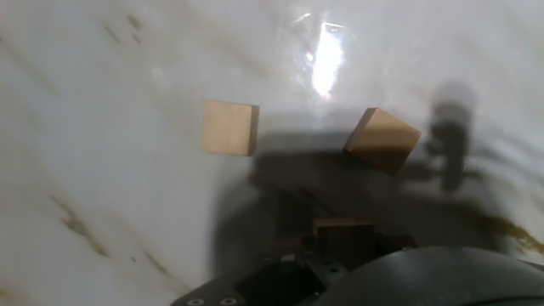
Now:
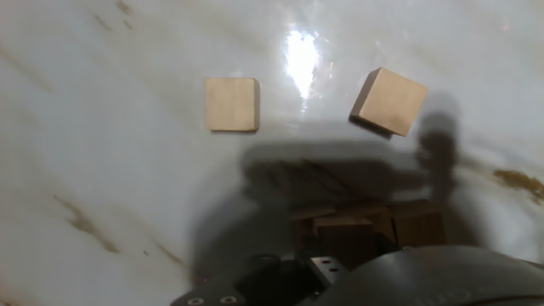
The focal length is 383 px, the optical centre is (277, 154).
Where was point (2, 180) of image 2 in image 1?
[3, 176]
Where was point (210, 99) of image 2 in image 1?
[208, 121]
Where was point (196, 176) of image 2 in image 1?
[190, 191]
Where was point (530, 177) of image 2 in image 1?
[517, 225]
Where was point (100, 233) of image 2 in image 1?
[92, 236]
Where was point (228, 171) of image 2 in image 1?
[220, 189]
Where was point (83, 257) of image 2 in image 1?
[74, 257]
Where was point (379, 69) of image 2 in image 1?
[375, 109]
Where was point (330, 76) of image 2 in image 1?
[329, 109]
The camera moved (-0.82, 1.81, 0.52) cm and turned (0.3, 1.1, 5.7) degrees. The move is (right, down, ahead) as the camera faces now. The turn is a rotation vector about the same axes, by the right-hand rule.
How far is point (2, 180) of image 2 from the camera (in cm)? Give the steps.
Match in image 1: (3, 176)
Lens distortion: small
Without the rotation = (3, 176) rotated by (-0.3, -1.1, -5.7) degrees = (-5, 206)
Shift in y = 206 − 180 = 26 px
Pixels from centre = 206 − 154 = 52 px
Depth = (focal length × move down − pixels from centre × move ahead) / shift = (383 × 1.81 − 52 × 0.52) / 26 = (693.23 − 27.04) / 26 = 666.19 / 26 = 25.6 cm
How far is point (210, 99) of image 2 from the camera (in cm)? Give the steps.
Match in image 1: (208, 121)
Lens distortion: small
Without the rotation = (208, 121) rotated by (-0.3, -1.1, -5.7) degrees = (198, 130)
Shift in y = 130 − 99 = 31 px
Pixels from centre = 130 − 154 = -24 px
Depth = (focal length × move down − pixels from centre × move ahead) / shift = (383 × 1.81 − (-24) × 0.52) / 31 = (693.23 − (-12.48)) / 31 = 705.71 / 31 = 22.8 cm
